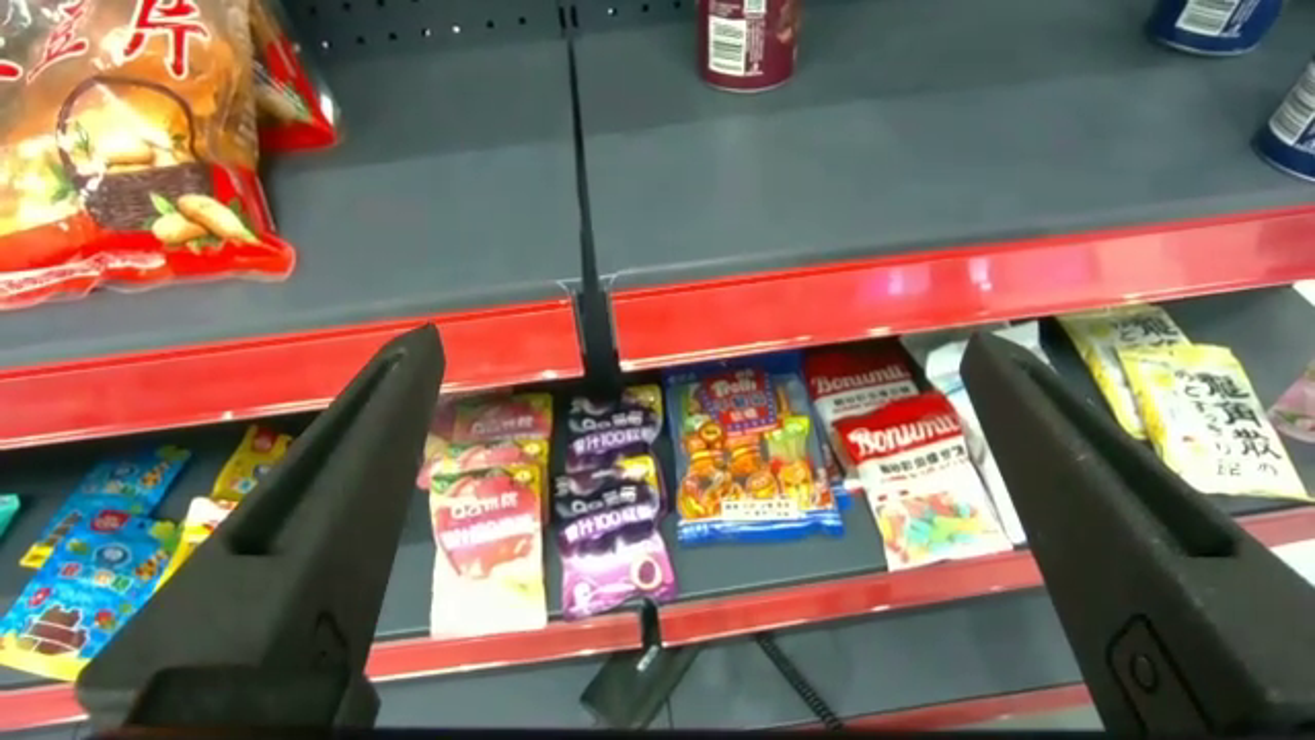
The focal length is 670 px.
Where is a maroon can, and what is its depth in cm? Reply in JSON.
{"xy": [750, 70], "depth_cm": 42.6}
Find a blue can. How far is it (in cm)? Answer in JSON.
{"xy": [1188, 33], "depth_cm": 42.7}
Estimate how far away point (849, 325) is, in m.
0.33
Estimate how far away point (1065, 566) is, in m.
0.10
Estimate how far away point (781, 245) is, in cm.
32.9
